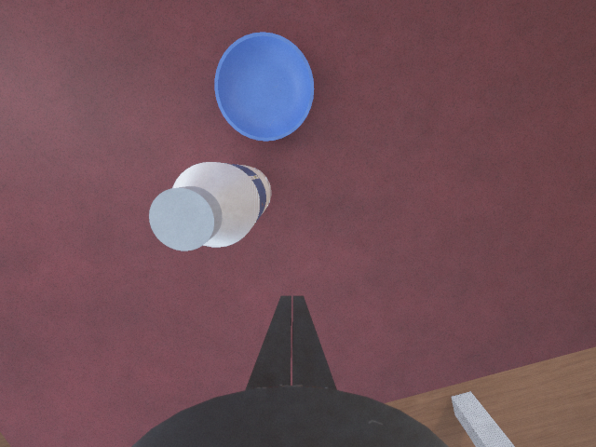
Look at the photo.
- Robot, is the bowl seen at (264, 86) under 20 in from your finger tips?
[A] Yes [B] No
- [A]
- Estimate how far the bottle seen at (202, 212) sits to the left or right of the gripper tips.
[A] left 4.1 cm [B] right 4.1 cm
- [A]
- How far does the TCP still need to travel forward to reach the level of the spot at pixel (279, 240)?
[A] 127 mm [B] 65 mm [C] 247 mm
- [A]
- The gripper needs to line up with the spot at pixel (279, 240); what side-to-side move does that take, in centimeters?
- Left 1.5 cm
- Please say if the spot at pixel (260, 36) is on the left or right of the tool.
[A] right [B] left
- [B]
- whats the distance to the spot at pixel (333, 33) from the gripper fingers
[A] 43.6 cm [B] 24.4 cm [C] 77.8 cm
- [B]
